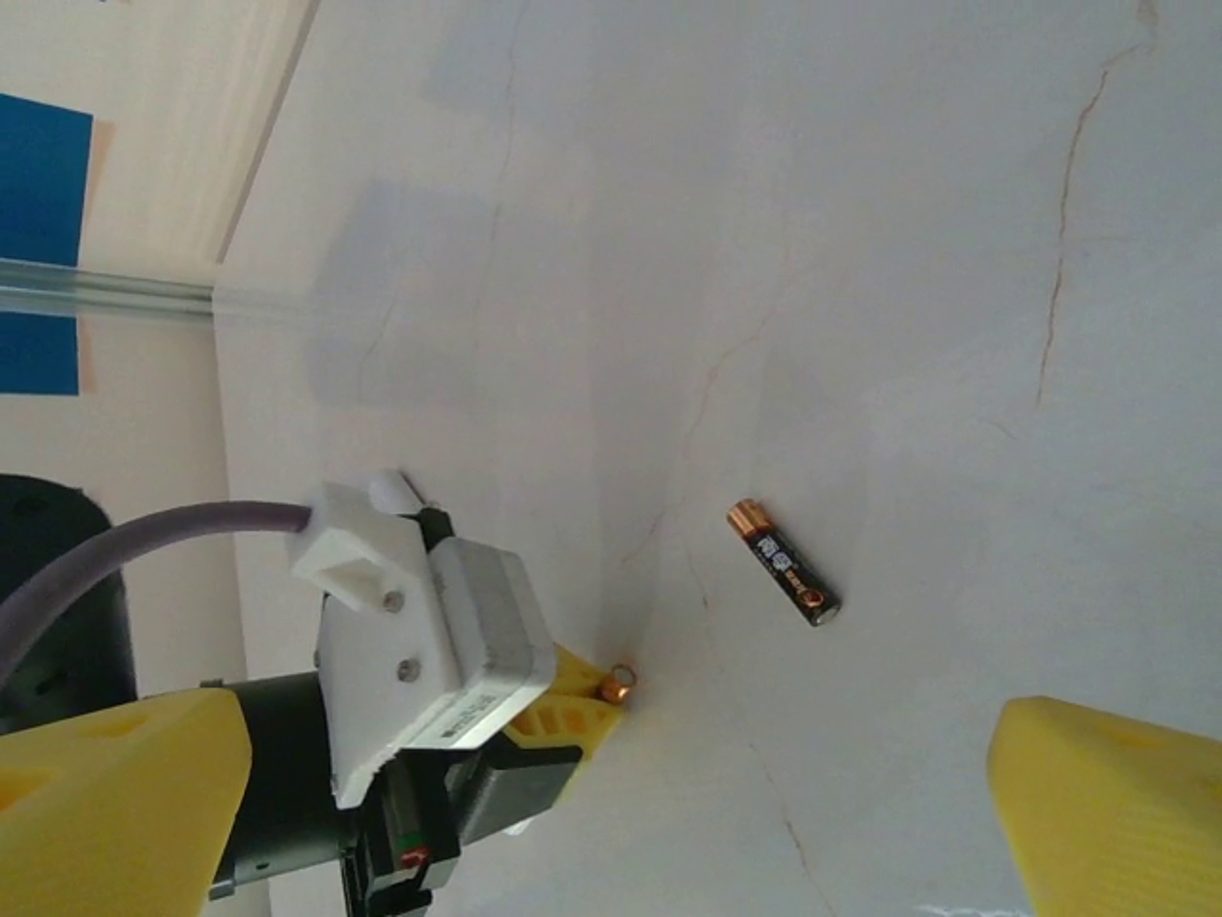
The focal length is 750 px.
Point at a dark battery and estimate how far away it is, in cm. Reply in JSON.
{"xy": [753, 524], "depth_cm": 22.5}
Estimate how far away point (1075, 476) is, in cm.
16.2
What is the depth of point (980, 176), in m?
0.178
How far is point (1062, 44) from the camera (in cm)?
16.3
